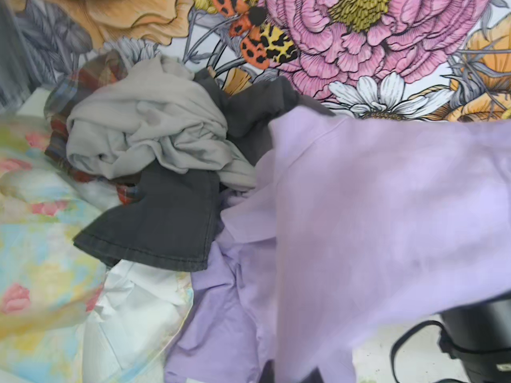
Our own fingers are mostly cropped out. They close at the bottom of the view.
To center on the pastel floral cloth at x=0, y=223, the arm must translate left.
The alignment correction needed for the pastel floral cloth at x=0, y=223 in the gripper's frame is 33.3 cm to the left and 5.2 cm down.
